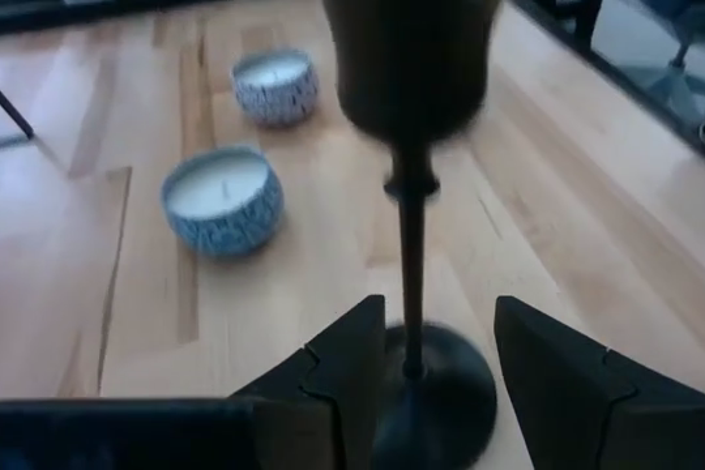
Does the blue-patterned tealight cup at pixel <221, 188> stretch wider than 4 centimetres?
Yes.
